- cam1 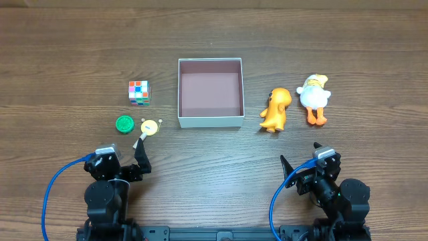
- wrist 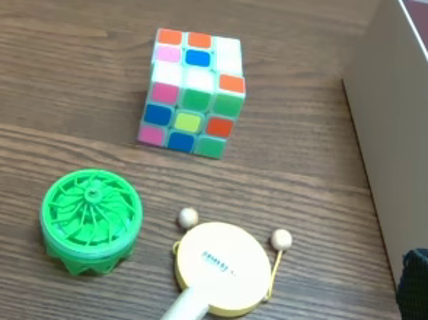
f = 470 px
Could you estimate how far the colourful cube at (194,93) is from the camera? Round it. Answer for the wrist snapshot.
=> 0.27 m
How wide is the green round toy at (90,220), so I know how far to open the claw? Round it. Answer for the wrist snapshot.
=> 0.05 m
